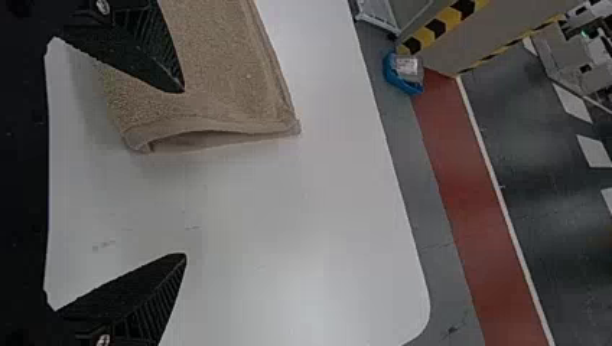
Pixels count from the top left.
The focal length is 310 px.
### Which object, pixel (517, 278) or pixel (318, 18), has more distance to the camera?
pixel (517, 278)

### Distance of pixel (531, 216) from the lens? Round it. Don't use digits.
two hundred eighty-two centimetres

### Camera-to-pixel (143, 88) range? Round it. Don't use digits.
twenty-four centimetres

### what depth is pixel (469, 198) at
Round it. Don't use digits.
two hundred twenty-five centimetres

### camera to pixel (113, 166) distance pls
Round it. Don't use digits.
twenty-two centimetres

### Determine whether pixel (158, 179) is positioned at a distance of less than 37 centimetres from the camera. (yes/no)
yes

